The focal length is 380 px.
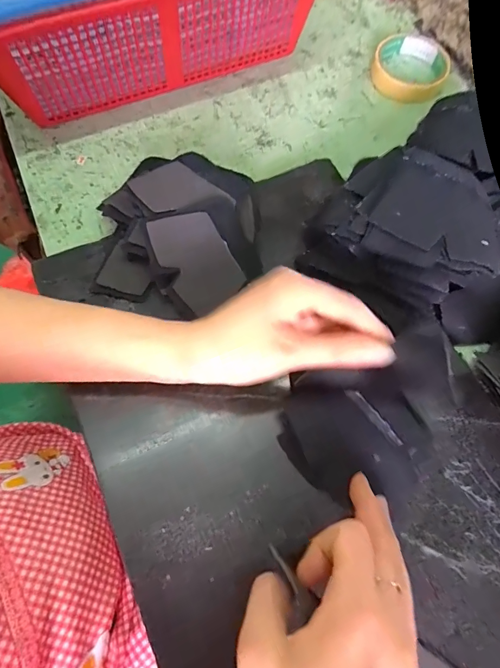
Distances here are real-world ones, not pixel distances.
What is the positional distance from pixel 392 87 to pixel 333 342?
39.6 centimetres

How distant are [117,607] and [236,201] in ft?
1.20

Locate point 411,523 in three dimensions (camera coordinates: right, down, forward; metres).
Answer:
(0.114, 0.134, 0.269)

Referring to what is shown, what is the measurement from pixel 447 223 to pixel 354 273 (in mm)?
74

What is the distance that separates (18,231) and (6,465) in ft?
0.73

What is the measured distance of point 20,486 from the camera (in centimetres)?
33.2

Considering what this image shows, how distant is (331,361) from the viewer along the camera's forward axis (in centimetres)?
23.0

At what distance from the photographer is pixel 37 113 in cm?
39.3

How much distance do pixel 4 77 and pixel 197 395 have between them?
32.7 centimetres

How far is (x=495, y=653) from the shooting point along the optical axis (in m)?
0.25

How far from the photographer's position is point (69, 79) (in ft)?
1.22

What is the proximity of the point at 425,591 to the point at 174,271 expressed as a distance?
289mm

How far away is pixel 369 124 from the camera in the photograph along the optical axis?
444 mm

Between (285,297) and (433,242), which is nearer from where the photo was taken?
(285,297)

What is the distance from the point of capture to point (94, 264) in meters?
0.33

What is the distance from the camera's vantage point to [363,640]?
0.551 feet

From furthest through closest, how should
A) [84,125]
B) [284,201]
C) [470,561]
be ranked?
1. [84,125]
2. [284,201]
3. [470,561]

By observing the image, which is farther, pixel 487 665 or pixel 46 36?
pixel 46 36

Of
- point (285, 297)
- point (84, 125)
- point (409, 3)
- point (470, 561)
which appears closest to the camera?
point (285, 297)

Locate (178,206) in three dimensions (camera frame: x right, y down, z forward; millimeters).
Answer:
(-59, -105, 317)

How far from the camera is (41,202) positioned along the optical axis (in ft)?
1.26

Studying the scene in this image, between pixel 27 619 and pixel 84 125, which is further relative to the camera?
pixel 84 125

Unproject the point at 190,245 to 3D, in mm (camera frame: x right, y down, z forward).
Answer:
(-48, -71, 307)
